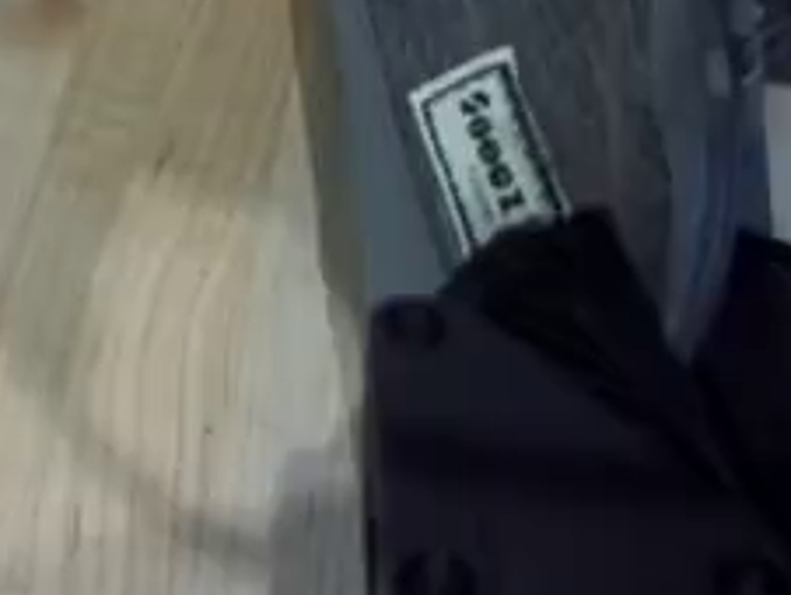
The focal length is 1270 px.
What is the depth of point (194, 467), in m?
0.23
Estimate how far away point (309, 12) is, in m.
0.28
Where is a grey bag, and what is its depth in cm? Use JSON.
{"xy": [572, 12], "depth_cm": 21.1}
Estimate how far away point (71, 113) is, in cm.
26.1
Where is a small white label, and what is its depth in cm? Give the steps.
Position in the image: (477, 127)
Edges: (435, 167), (534, 133)
Apparent size = √((534 - 435)² + (167 - 133)²) = 105 px
Real size ≈ 1.8 cm
Distance from the camera = focal length · real size / apparent size = 1270 · 1.8 / 105 = 21.8 cm
